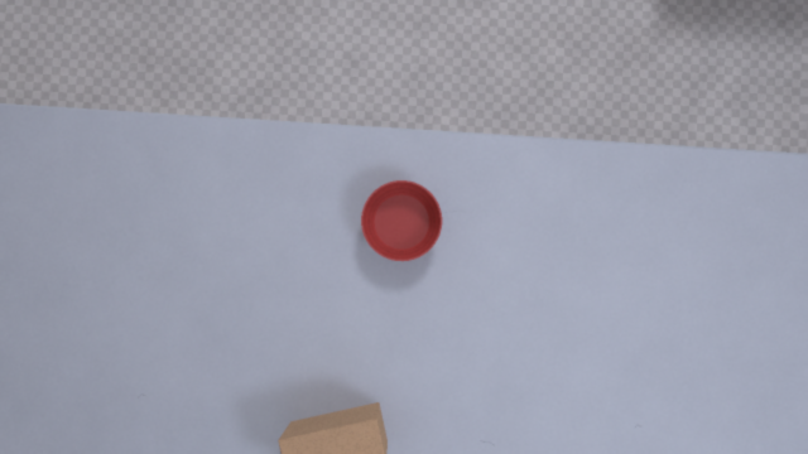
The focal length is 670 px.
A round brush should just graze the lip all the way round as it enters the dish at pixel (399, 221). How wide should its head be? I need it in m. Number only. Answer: 0.06
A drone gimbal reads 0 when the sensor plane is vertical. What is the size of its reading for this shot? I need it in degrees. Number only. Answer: 87
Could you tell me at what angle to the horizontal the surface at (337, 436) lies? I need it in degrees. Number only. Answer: 0
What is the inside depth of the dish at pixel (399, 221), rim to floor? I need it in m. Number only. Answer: 0.02
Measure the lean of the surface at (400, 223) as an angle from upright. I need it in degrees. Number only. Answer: 90
